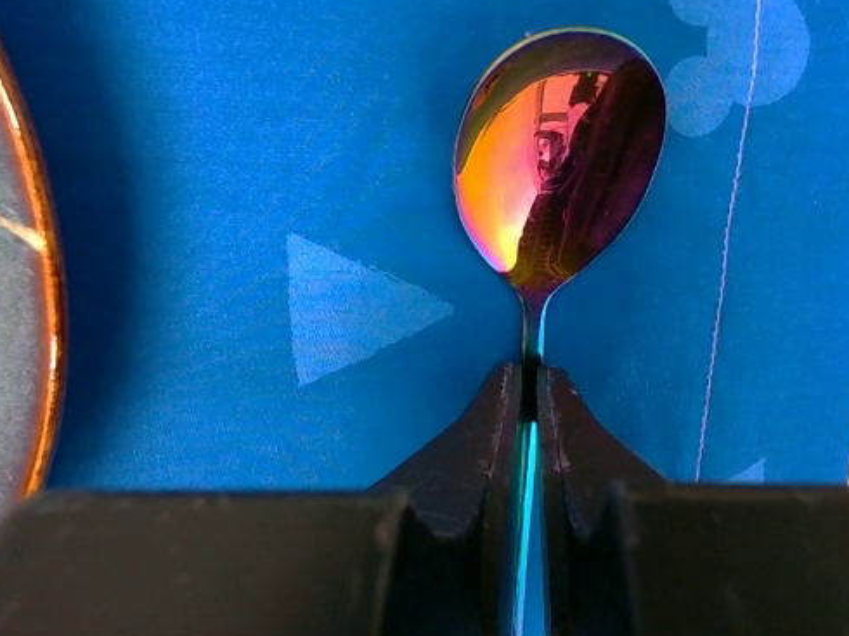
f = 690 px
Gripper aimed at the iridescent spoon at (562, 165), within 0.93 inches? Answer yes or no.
no
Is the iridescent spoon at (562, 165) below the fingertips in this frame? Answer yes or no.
no
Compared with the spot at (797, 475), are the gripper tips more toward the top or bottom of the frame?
top
